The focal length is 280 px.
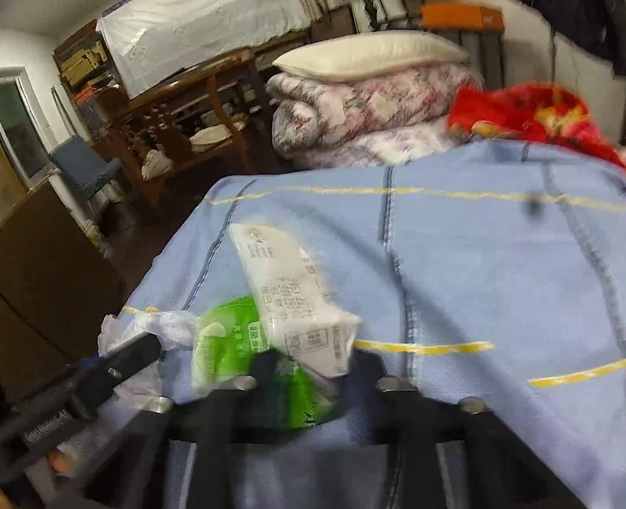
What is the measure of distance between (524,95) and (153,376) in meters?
0.98

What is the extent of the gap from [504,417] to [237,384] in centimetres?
11.2

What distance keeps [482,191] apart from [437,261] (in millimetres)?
95

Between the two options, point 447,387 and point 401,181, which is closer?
point 447,387

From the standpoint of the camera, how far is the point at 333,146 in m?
0.76

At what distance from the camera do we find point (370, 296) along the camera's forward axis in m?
0.16

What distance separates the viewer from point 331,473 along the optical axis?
97 mm

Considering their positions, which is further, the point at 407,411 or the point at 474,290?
the point at 474,290

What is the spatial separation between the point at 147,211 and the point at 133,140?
3.572ft

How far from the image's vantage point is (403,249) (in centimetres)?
18.0

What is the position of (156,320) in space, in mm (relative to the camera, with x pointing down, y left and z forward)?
(41, 98, 150)

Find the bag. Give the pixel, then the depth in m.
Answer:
(154, 329), 0.147 m

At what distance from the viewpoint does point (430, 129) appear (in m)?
0.74

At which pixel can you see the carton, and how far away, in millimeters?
(280, 315), 81 millimeters

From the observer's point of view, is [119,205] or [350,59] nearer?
[350,59]

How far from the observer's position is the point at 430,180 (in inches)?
9.02

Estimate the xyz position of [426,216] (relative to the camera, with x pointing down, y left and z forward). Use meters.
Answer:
(-0.029, -0.086, 0.197)

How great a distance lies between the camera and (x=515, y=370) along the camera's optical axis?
3.72 inches

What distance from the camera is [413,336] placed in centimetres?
13.5
